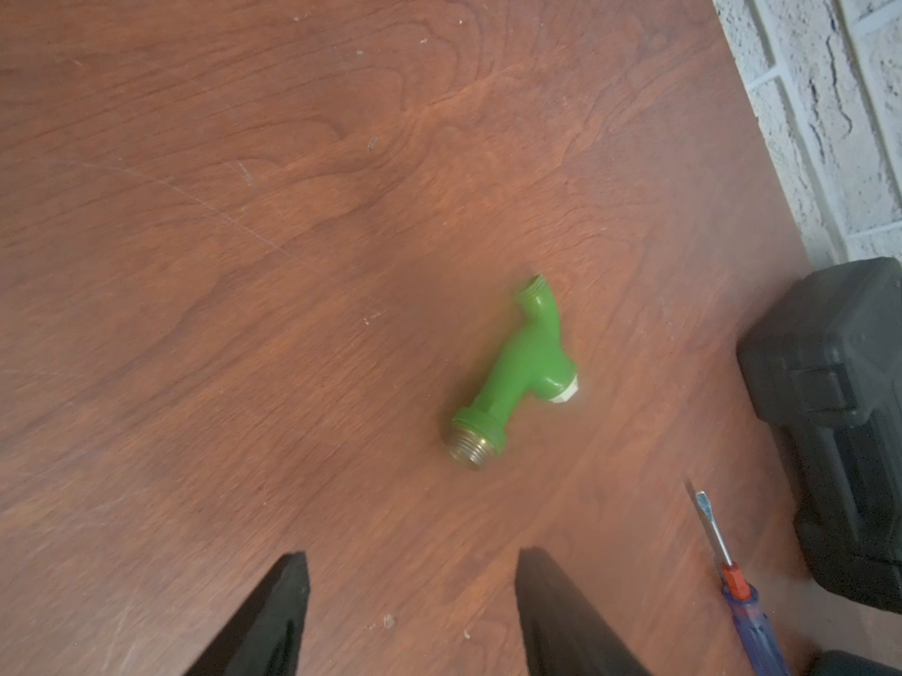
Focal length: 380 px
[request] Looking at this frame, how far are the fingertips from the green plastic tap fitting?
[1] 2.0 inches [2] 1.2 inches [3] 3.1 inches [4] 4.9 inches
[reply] [4] 4.9 inches
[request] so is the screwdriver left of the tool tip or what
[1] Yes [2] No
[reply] [2] No
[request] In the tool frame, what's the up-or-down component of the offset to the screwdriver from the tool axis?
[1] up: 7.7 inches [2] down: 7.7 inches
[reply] [2] down: 7.7 inches
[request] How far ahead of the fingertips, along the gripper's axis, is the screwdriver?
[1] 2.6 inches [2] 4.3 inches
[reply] [2] 4.3 inches
